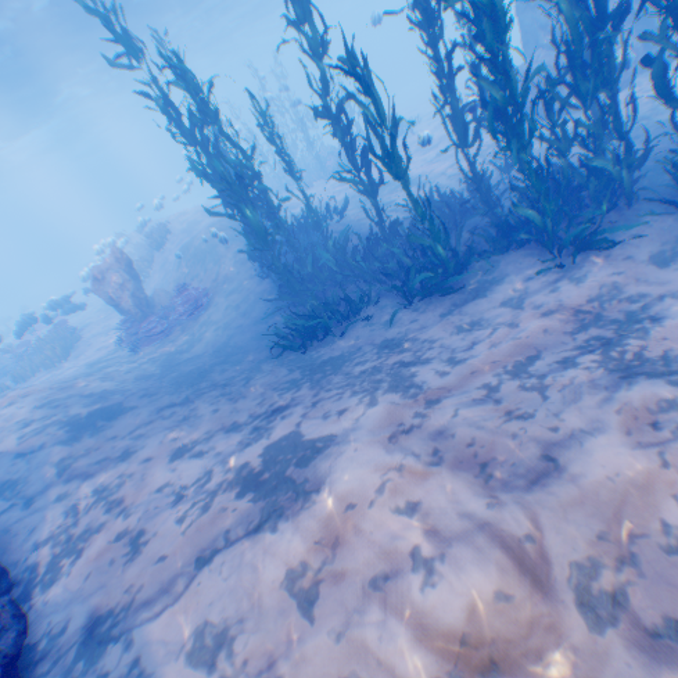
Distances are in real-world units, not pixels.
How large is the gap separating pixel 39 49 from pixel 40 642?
30.9 metres

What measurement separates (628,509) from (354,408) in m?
3.02

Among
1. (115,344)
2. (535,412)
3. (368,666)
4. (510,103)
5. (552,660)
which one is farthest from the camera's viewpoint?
(115,344)

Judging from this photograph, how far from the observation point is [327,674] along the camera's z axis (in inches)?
129

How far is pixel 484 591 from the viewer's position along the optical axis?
3267mm

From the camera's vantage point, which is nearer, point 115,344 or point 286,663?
point 286,663

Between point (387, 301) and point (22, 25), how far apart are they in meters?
24.5

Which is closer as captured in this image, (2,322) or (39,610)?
(39,610)

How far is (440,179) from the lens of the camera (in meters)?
14.6

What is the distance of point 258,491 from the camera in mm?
4830

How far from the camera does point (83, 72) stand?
32.7 m

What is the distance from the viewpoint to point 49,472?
723 centimetres

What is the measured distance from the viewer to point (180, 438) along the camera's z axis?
681 centimetres

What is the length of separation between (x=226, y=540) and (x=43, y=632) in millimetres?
2230

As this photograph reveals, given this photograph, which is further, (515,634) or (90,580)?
(90,580)

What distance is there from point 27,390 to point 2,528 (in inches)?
224

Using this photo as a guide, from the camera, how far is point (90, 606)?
471cm

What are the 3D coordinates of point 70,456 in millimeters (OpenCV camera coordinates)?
(-4299, 1894, 7408)

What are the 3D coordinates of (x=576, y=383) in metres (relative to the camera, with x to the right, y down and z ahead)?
(2.55, 0.48, 4.63)

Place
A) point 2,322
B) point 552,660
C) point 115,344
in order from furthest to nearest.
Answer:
1. point 2,322
2. point 115,344
3. point 552,660

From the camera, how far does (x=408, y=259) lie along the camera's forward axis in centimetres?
910

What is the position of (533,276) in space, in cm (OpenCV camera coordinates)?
(340, -109, 755)

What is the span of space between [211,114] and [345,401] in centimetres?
738
